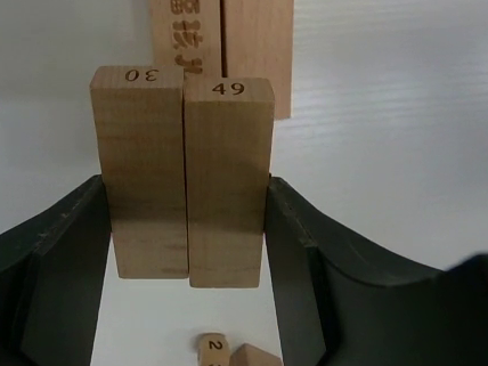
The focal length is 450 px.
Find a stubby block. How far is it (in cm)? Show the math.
Position in the image: (214, 350)
Endpoints: (197, 354), (229, 354)
Apparent size = 229 - 197 = 32 px
Physical size ≈ 1.7 cm
Depth = focal length · physical size / apparent size = 450 · 1.7 / 32 = 23.9 cm
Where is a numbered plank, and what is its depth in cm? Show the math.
Position in the image: (136, 99)
Endpoints: (101, 173), (183, 171)
Apparent size = √((183 - 101)² + (173 - 171)²) = 82 px
Physical size ≈ 2.4 cm
Depth = focal length · physical size / apparent size = 450 · 2.4 / 82 = 13.2 cm
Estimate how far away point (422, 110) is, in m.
0.20
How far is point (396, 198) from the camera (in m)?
0.22
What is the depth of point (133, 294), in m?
0.23
